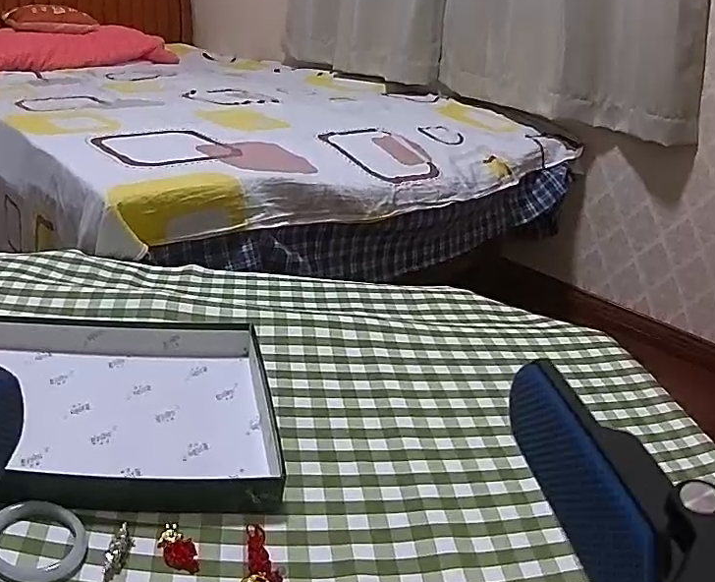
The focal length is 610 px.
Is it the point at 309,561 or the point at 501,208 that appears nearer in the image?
the point at 309,561

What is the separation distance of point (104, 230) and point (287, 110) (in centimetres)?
83.0

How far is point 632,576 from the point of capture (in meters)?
0.077

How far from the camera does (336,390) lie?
55.2 centimetres

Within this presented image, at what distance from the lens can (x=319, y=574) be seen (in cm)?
36.1

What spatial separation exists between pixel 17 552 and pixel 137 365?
241 millimetres

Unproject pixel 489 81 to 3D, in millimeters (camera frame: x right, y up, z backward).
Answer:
(440, 654, -1822)

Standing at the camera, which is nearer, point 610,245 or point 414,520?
point 414,520

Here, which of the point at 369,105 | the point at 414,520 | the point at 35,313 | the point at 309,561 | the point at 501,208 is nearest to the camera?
the point at 309,561

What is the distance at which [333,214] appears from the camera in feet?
3.465

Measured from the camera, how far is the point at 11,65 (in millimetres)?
1849

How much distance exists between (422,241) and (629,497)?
4.003ft

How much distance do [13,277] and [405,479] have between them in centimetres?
50.2

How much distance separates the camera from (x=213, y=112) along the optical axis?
4.494 feet

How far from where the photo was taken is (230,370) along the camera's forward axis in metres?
0.552

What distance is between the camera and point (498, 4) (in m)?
1.723

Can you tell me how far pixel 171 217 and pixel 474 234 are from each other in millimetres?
850

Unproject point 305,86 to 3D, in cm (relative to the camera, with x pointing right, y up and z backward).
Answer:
(-16.5, 68.7, -194.2)

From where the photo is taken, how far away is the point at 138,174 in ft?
2.764

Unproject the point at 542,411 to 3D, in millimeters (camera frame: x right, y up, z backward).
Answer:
(36, -23, -110)

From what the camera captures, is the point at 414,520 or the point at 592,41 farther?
the point at 592,41

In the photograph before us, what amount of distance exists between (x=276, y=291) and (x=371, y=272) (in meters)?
0.467

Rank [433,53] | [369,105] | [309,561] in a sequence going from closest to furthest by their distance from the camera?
[309,561]
[369,105]
[433,53]
